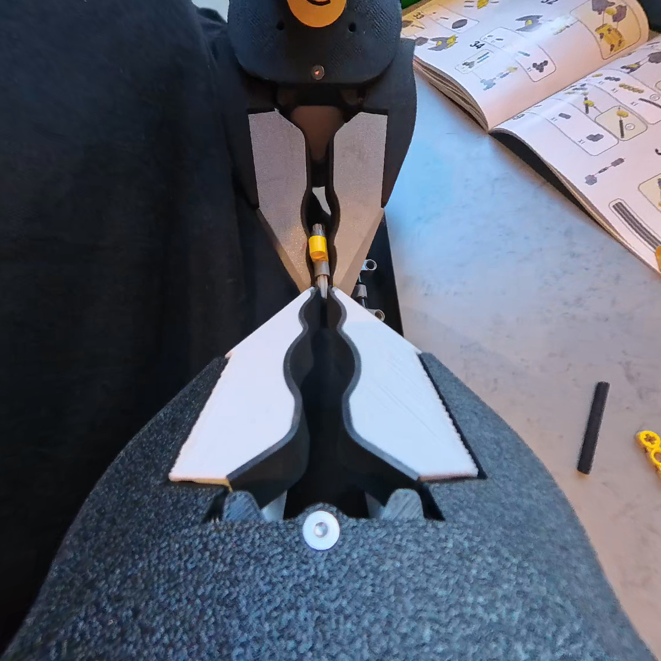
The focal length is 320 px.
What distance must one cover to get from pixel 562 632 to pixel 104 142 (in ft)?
0.557

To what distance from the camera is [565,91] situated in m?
0.227

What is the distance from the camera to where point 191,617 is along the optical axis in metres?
0.042

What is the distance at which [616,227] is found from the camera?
19.1 centimetres

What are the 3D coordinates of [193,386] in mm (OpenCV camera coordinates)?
(-37, 15, 84)

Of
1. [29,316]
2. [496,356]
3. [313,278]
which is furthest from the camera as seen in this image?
[496,356]

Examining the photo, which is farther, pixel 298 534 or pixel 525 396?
pixel 525 396

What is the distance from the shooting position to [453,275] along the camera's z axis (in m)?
0.209

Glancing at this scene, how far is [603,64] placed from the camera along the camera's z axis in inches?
9.24

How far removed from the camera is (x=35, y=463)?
9.1cm

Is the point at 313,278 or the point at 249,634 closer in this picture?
the point at 249,634

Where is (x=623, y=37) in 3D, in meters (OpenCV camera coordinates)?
(0.212, -0.212, 0.230)

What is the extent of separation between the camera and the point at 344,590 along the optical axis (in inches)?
1.79

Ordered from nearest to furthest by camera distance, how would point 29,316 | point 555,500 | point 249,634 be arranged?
point 249,634 → point 555,500 → point 29,316

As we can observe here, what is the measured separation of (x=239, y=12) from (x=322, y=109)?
48 mm

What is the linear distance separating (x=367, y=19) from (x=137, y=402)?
0.597 ft

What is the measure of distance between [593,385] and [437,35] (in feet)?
1.056

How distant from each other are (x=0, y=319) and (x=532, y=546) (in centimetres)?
13.6

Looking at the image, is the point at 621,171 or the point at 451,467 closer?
the point at 451,467

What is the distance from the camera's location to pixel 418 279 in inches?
8.44

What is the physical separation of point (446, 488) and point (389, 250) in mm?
190

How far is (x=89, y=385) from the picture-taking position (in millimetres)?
103

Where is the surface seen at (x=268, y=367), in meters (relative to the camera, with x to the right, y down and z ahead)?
(-0.018, 0.010, 0.091)
